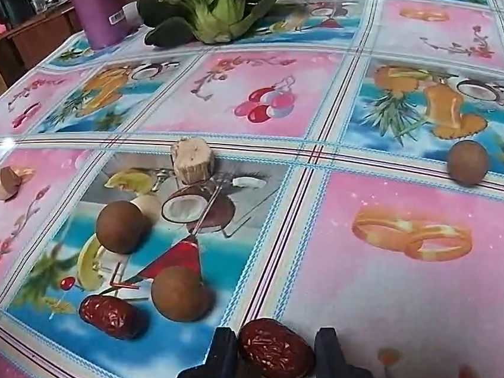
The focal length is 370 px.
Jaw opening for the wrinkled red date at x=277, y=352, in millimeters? That'd be about 18mm.
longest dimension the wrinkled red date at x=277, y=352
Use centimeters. 2.7cm, roughly.
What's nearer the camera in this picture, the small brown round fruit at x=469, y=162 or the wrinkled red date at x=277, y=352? The wrinkled red date is closer.
